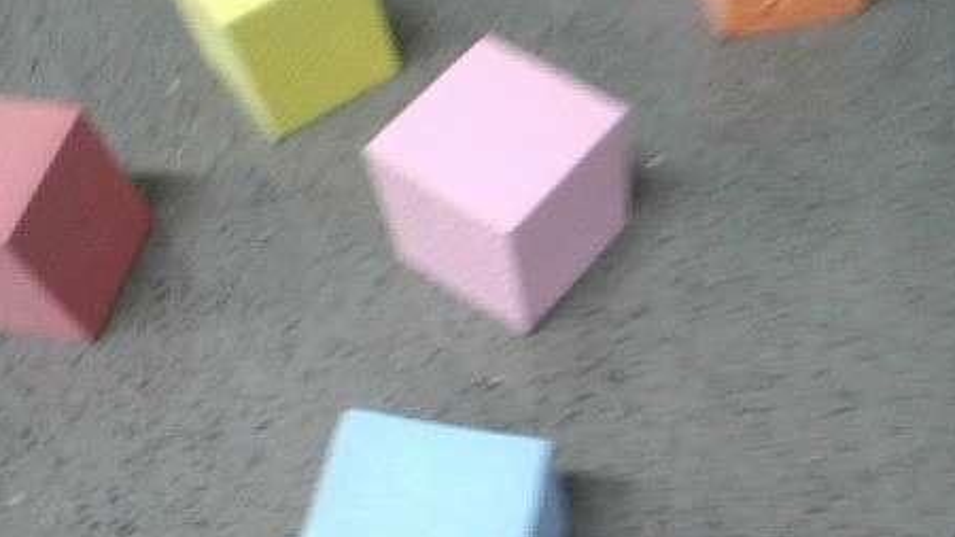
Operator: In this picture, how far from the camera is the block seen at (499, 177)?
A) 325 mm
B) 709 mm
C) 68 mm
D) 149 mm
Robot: A
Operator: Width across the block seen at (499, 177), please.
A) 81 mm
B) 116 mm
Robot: A
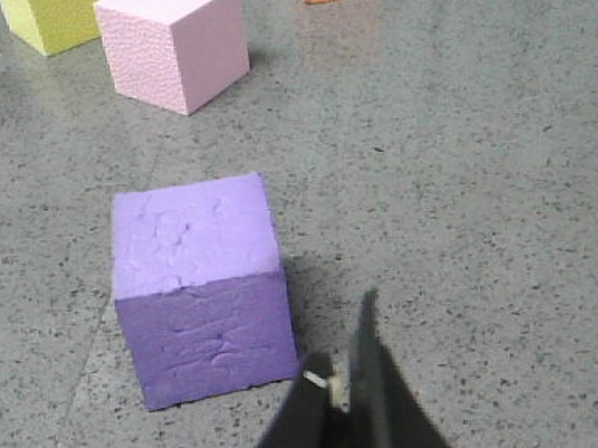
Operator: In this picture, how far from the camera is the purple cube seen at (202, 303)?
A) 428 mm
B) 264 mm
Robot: B
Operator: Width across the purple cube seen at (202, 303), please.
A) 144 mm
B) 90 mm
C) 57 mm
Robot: C
